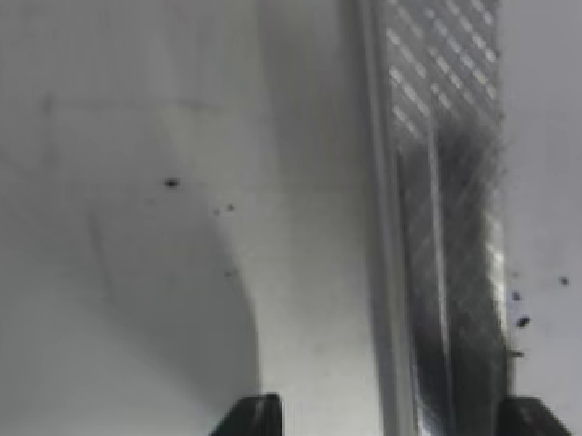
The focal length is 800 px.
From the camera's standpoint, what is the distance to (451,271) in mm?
115

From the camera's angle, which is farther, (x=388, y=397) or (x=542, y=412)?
(x=388, y=397)

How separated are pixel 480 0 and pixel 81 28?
0.170 feet

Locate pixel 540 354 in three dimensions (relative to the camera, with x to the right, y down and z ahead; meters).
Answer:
(0.039, 0.021, 0.122)

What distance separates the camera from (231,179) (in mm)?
114

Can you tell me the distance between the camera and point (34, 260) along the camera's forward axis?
114 millimetres

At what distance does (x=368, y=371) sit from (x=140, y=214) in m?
0.043

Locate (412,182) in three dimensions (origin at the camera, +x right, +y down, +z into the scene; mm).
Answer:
(17, -5, 111)

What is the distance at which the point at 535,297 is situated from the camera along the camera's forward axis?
11.9 cm

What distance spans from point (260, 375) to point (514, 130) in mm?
53

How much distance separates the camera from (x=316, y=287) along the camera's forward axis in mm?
120

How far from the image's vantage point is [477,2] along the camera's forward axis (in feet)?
0.342

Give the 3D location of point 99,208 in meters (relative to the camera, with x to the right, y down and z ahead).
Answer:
(-0.026, -0.001, 0.113)

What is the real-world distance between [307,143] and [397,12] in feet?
0.073

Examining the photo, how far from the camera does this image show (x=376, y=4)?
0.106 m

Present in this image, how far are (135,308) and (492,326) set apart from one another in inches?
2.09

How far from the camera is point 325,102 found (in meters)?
0.113

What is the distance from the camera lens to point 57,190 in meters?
0.112
